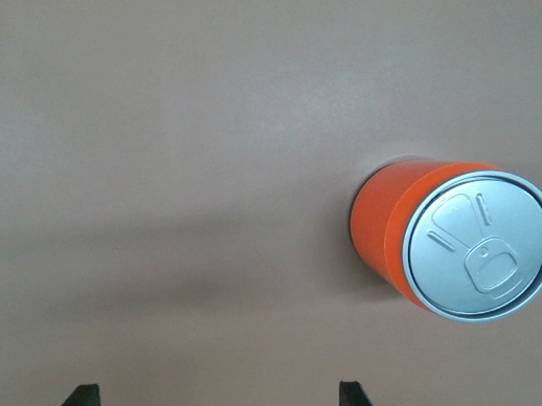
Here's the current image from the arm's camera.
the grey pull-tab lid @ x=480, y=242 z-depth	16.7 inches
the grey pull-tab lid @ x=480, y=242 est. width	6.4 inches
